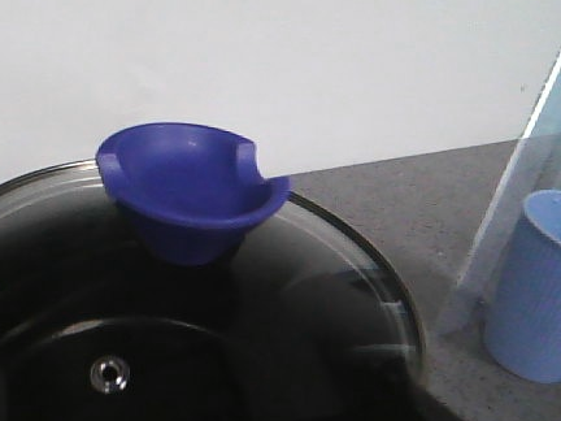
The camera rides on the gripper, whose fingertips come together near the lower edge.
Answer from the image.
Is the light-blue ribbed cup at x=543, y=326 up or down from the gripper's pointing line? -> Down.
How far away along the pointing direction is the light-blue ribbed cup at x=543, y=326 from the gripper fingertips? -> About 24.1 centimeters.
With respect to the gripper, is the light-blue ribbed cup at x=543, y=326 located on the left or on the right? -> Right.
